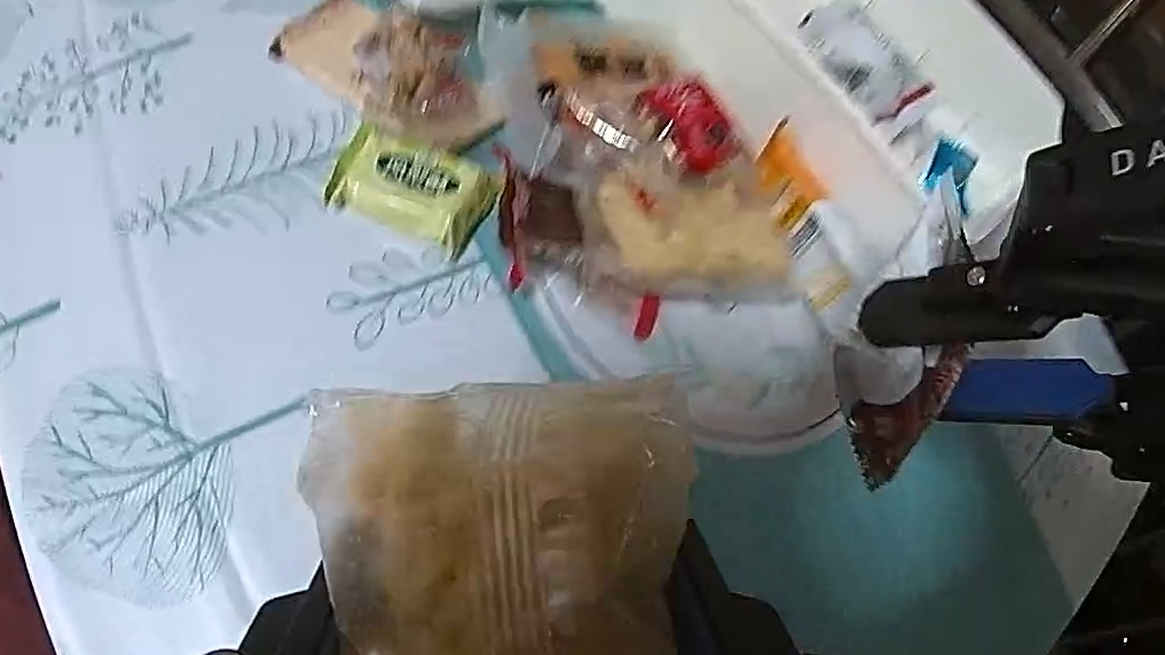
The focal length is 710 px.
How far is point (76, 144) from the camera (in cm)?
29.6
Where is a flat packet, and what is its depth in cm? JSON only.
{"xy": [387, 66], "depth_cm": 29.4}
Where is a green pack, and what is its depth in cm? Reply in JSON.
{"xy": [409, 181], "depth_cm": 30.1}
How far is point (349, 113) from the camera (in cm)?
33.2
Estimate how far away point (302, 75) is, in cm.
33.8
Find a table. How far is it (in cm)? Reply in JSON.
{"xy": [146, 296], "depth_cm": 27.3}
